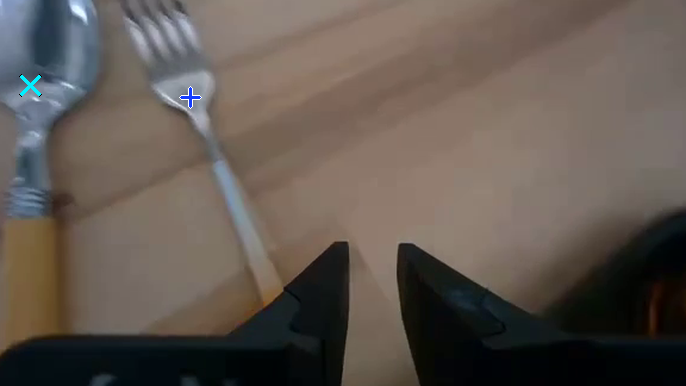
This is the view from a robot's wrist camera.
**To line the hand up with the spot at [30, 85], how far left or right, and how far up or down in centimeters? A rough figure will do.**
In the plane at right angles to the fingers, the tool must move to align with the spot at [30, 85] by 11 centimetres left and 5 centimetres up.

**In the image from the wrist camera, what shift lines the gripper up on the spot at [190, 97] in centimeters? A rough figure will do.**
The lateral and vertical move bringing the gripper in line with the spot at [190, 97] is 6 centimetres left and 4 centimetres up.

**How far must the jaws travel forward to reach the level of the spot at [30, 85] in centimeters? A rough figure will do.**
In the gripper's forward direction, the gap from the tips to the spot at [30, 85] measures 3 centimetres.

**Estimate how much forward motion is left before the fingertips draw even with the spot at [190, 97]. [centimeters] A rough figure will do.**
Looking down the gripper's axis, the fingertips are behind the spot at [190, 97] by 5 centimetres.

